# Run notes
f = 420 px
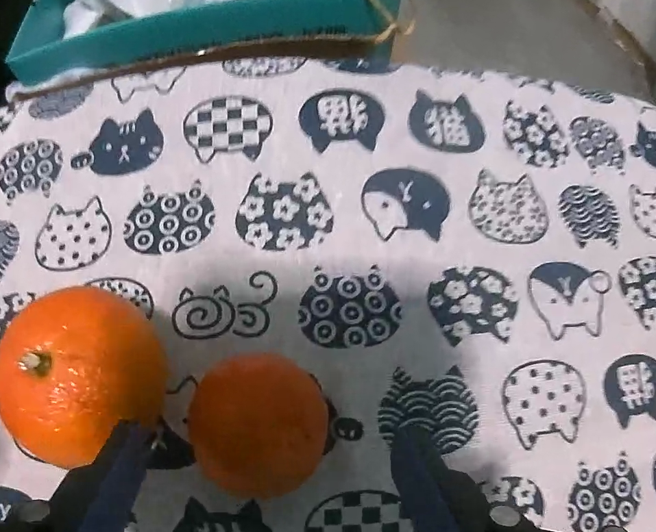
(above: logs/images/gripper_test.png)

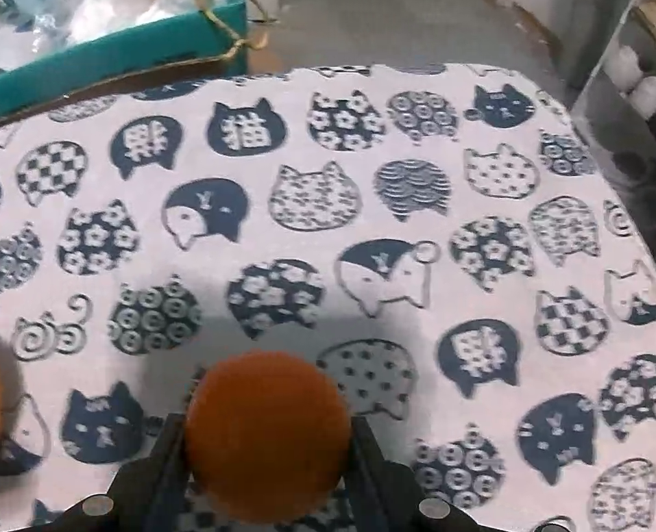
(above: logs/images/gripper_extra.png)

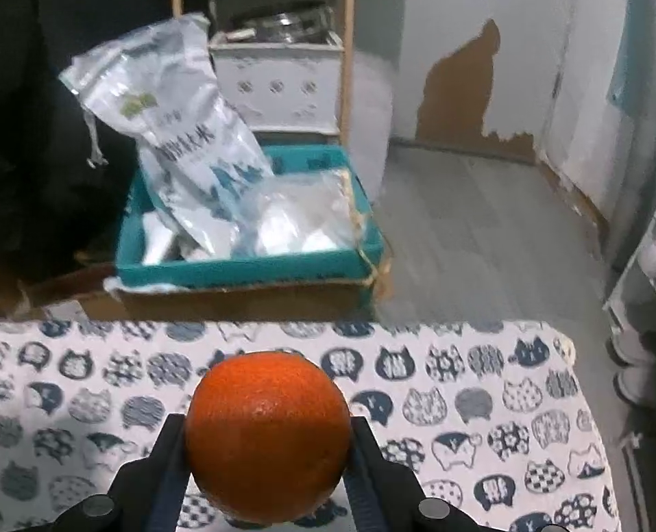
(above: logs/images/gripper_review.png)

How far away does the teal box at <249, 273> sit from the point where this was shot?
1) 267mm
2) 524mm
2
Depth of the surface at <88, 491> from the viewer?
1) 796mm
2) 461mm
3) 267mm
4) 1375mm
3
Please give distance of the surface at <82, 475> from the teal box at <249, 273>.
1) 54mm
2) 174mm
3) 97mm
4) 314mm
4
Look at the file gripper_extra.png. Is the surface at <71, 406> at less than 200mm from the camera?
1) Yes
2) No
1
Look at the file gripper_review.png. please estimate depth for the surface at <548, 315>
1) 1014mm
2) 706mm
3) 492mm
1
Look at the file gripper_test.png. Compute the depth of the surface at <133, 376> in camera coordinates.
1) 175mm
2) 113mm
2
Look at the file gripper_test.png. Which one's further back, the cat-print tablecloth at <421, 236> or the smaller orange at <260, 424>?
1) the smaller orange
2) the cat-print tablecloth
2
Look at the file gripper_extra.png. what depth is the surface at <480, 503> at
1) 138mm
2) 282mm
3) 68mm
1
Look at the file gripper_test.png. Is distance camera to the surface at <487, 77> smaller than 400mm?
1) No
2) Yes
2
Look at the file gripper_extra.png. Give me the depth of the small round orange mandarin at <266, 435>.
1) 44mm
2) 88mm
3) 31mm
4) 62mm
2
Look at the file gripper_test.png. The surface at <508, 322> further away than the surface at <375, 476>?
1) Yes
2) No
1
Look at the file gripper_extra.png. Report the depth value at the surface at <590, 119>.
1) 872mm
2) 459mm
1
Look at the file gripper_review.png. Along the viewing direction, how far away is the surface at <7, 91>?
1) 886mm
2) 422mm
2
